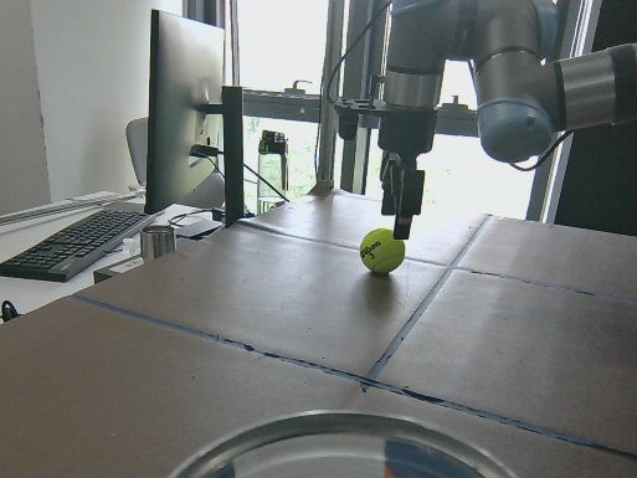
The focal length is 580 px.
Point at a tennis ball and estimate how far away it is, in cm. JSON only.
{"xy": [380, 251], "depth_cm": 84.2}
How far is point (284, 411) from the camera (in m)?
0.519
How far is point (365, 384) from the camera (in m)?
0.571
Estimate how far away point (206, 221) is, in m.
1.365
